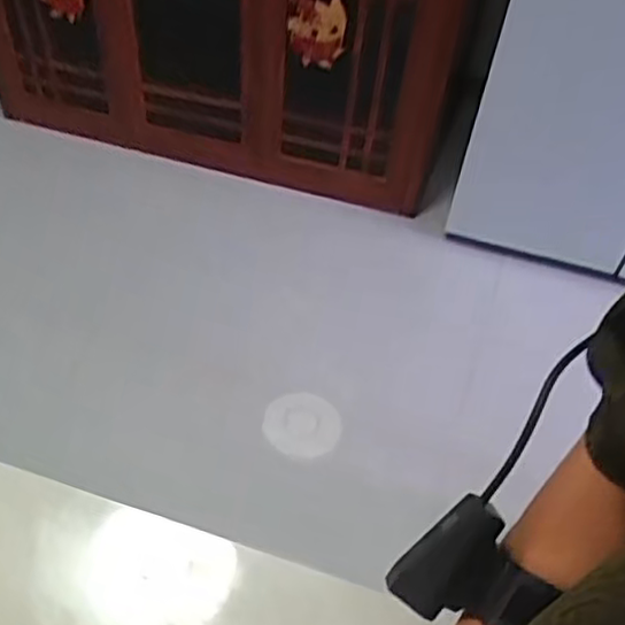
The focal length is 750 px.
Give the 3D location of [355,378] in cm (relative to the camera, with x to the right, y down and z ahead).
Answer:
(10.4, 18.7, 202.2)

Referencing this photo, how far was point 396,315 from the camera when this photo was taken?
1.863 m

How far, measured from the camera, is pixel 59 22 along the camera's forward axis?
1715 mm

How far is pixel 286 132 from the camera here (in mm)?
1709

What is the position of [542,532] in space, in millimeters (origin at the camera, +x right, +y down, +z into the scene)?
(120, 119, 400)

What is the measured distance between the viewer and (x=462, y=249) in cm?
168.2

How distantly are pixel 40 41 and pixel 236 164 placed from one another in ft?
1.732

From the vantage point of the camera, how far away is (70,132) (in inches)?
73.28

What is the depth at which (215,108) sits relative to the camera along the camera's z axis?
5.614 ft

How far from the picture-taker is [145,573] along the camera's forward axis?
20.71 inches

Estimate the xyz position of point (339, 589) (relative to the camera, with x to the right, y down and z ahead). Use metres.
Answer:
(0.019, 0.203, 0.525)

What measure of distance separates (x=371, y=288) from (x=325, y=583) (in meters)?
1.301

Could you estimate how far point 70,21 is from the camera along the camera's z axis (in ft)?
5.640

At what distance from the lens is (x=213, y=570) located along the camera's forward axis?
1.724 feet
